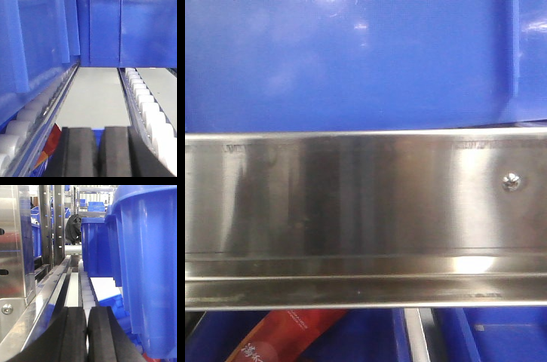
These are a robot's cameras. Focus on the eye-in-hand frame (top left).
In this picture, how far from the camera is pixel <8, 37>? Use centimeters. 22.7 cm
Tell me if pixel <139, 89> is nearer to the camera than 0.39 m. No
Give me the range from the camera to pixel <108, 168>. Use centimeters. 8.6 cm
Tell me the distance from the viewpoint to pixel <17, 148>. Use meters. 0.289 m
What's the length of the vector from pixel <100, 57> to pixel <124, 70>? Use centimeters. 6.4 cm
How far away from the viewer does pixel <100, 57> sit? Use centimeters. 63.4 cm
